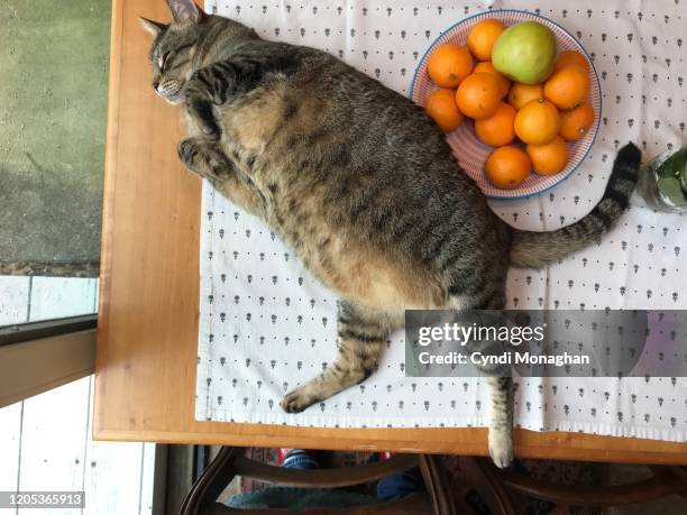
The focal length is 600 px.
<question>Compute the depth of the green apple at (x=525, y=53) in camera coordinates. Report lengths in inches. Round it.</question>
<answer>~29 inches.</answer>
<question>What's the camera depth reading for the orange at (x=449, y=65) (inches)? Round it.</question>
<answer>~32 inches.</answer>
<question>Under 73 inches from the camera, the bowl of oranges at (x=510, y=107)? (yes/no)</question>
<answer>Yes.</answer>
<question>What distance separates the striped ceramic bowl at (x=465, y=131) from the camera (inches)? Round it.</question>
<answer>~33 inches.</answer>
